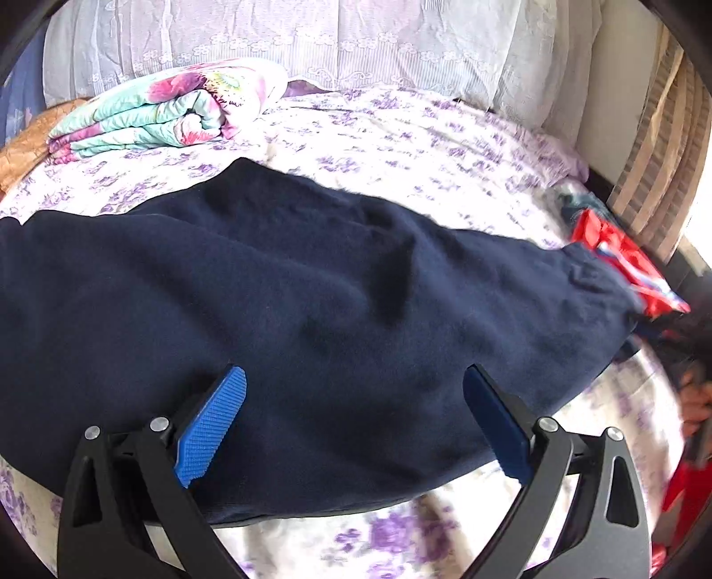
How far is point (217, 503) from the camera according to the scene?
68 mm

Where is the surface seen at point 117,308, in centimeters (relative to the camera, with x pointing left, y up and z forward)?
(11.6, -0.7, 9.8)

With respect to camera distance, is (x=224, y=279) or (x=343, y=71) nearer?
(x=224, y=279)

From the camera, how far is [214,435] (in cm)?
7.4

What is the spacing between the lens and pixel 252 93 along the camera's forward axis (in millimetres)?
324

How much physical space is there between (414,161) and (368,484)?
459 mm

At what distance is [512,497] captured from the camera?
9.3 centimetres

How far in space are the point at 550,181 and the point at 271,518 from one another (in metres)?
0.914

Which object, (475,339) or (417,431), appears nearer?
(417,431)

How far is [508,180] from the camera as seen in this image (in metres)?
0.511

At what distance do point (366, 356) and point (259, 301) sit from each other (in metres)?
0.057

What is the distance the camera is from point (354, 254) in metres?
0.154

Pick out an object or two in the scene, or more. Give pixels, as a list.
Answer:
- lace-covered headboard (356, 40)

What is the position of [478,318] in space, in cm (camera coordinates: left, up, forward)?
(-7.7, -1.5, 15.6)

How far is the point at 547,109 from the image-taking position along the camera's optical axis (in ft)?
1.928

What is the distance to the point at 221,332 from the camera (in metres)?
0.115

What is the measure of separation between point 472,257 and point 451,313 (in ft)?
0.203
